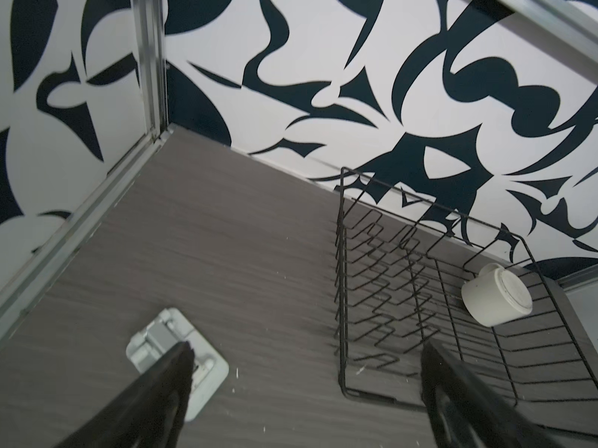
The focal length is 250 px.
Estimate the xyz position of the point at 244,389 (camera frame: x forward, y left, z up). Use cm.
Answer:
(32.7, 6.8, -19.6)

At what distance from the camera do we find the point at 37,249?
1.219 feet

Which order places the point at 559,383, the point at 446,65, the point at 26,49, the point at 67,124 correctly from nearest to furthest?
1. the point at 26,49
2. the point at 67,124
3. the point at 446,65
4. the point at 559,383

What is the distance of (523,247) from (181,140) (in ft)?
2.980

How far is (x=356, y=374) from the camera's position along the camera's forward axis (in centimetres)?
38.5

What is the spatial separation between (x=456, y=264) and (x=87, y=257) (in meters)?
0.720

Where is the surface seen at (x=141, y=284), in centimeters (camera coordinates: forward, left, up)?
(34.7, 21.3, -7.6)

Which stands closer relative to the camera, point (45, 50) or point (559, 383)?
point (45, 50)

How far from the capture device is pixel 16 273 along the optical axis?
34.3cm

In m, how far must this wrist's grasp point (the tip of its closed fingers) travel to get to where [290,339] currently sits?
0.304

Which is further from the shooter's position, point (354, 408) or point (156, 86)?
point (156, 86)

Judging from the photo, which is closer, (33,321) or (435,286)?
(33,321)

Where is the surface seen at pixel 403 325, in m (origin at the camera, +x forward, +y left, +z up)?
(0.459, -0.192, -0.173)

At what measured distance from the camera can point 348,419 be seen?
350mm

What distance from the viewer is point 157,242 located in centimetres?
38.3

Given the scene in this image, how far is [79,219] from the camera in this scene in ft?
1.337

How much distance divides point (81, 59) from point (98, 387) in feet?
1.240

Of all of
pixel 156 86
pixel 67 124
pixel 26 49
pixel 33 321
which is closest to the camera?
pixel 26 49

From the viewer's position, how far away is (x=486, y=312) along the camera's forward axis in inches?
18.61

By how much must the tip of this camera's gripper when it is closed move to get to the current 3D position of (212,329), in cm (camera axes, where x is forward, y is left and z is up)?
(25.3, 11.9, -8.7)

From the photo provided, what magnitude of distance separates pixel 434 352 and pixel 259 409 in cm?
31.6

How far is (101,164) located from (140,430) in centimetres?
49.4

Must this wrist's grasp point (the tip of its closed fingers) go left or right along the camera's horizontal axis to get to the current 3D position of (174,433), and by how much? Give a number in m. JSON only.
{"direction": "left", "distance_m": 0.045}

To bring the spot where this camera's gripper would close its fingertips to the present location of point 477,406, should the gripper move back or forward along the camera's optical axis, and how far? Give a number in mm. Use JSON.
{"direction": "back", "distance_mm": 37}

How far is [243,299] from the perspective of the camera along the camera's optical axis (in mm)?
384

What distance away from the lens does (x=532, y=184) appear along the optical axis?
1.785 ft

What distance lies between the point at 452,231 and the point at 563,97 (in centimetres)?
35.1
